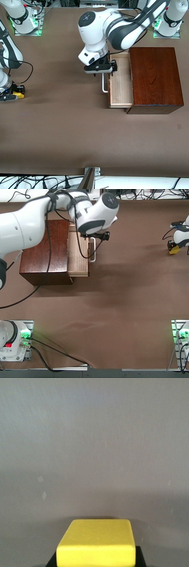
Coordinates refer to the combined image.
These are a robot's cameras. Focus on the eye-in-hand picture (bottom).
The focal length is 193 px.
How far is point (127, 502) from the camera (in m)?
0.18
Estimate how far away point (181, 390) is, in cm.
16.3
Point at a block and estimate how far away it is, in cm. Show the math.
Position in the image: (95, 553)
Opposite edges: (56, 562), (135, 562)
Apparent span = 135 − 56 = 79 px
Physical span ≈ 5.0 cm
Distance = focal length × physical span / apparent span = 193 × 5.0 / 79 = 12.2 cm
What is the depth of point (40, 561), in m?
0.18
